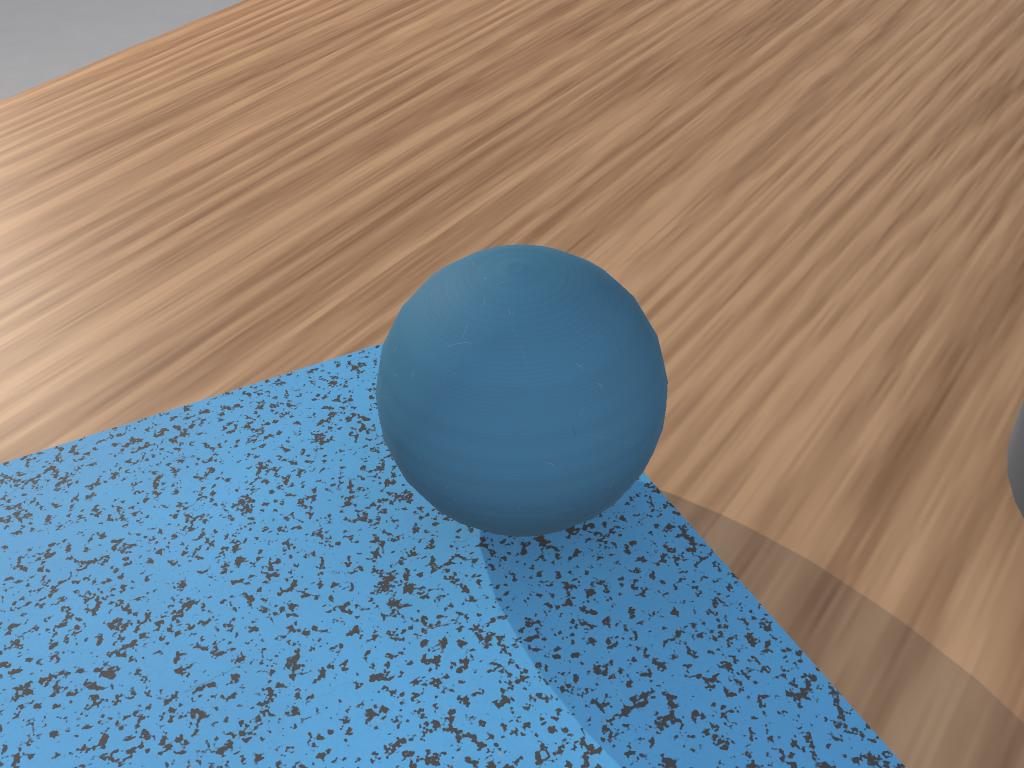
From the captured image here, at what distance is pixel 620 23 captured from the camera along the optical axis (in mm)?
443

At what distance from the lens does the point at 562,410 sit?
7.14 inches

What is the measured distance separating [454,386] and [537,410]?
1.5 cm

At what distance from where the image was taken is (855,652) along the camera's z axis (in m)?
0.192

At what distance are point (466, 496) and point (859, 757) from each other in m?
0.079

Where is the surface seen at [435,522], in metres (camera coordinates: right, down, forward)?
(-0.016, 0.029, 0.221)

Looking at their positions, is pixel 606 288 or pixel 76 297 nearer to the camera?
pixel 606 288

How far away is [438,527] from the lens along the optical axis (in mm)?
220

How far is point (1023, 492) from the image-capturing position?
8.27 inches

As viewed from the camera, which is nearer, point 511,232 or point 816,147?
point 511,232

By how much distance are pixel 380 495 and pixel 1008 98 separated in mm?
276

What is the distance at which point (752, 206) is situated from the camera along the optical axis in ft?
1.047

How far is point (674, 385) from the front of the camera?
254mm

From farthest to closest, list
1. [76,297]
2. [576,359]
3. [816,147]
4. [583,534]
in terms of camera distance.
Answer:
[816,147] > [76,297] > [583,534] > [576,359]

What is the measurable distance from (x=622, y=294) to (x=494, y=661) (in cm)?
7.1

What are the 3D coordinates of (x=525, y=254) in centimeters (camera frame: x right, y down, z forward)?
(0.2, -2.4, 19.6)

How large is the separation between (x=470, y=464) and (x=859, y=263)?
0.156 meters

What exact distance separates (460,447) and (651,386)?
37mm

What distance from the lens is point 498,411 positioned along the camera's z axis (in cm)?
18.1

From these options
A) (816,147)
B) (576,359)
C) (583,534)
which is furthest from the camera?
(816,147)

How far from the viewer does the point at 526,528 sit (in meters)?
0.197

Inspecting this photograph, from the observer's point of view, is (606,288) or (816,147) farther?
(816,147)

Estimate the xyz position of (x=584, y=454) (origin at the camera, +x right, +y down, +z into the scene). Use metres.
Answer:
(0.013, 0.012, 0.185)
